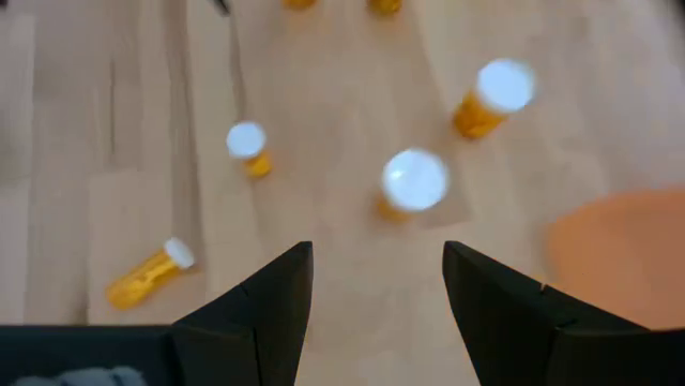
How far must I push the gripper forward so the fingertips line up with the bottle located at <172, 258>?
Approximately 13.4 centimeters
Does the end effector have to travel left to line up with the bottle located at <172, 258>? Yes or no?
Yes
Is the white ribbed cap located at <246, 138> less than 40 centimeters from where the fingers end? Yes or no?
Yes
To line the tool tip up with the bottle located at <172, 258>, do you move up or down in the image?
Down
